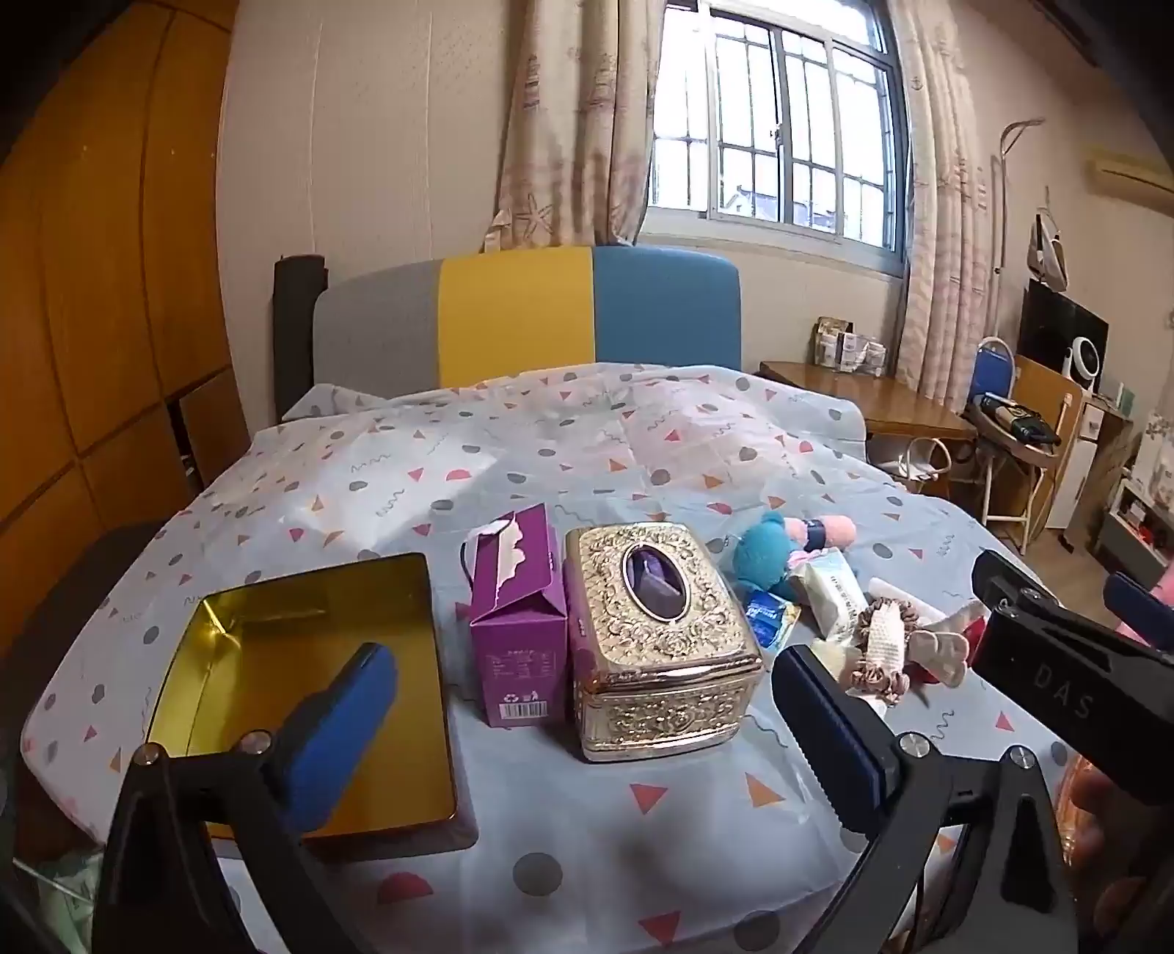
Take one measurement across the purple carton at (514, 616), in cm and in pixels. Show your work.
Physical size ≈ 5.9 cm
Edges: (470, 622), (565, 611)
Size in the image = √((565 - 470)² + (622 - 611)²) = 96 px
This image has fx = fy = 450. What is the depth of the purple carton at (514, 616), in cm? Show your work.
Depth = focal length · physical size / size in the image = 450 · 5.9 / 96 = 27.7 cm
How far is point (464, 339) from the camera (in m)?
1.016
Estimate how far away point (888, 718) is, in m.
0.300
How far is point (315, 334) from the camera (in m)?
1.004
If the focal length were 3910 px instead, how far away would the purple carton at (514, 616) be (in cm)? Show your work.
Depth = focal length · physical size / size in the image = 3910 · 5.9 / 96 = 240.3 cm
